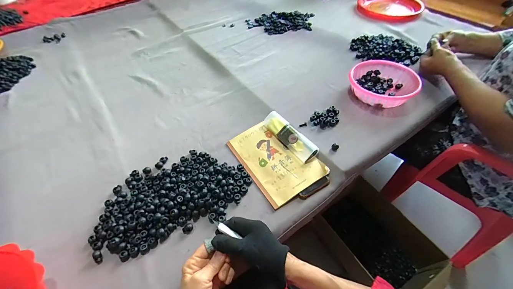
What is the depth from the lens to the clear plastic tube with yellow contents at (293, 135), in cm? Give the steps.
Edges: (267, 115), (313, 157)
Real size across the view ≈ 14.8 cm
Size in the image = √((313 - 267)² + (157 - 115)²) = 62 px
Focal length ≈ 220 px
Distance from the camera = focal length × real size / size in the image = 220 × 14.8 / 62 = 52.5 cm
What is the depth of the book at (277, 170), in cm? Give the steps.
Edges: (255, 125), (303, 190)
Real size across the view ≈ 18.3 cm
Size in the image = √((303 - 255)² + (190 - 125)²) = 81 px
Distance from the camera = focal length × real size / size in the image = 220 × 18.3 / 81 = 49.7 cm
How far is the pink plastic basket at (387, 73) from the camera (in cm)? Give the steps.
Edges: (348, 77), (420, 90)
Real size across the view ≈ 19.4 cm
Size in the image = √((420 - 348)² + (90 - 77)²) = 73 px
Distance from the camera = focal length × real size / size in the image = 220 × 19.4 / 73 = 58.5 cm
